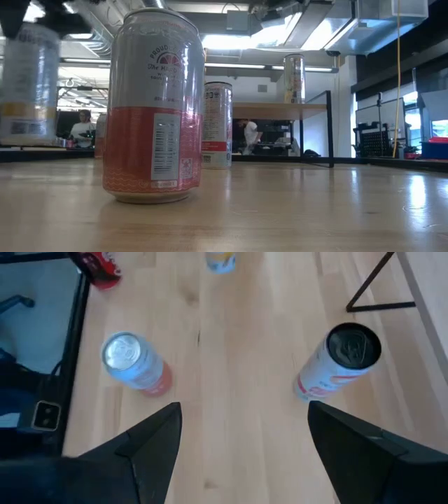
### Would you say the spot at pixel 158,433 is behind the silver-topped can at pixel 134,364, depth-wise, from the camera's view? True or false?
False

### what is distance of the spot at pixel 124,386 to the camera
Answer in a sentence.
In camera coordinates, the spot at pixel 124,386 has a depth of 40.4 centimetres.

### Which of these is closer to the viewer: the spot at pixel 66,280 or the spot at pixel 103,402? Answer in a sentence.
Of the spot at pixel 103,402 and the spot at pixel 66,280, the one nearer the lens is the spot at pixel 103,402.

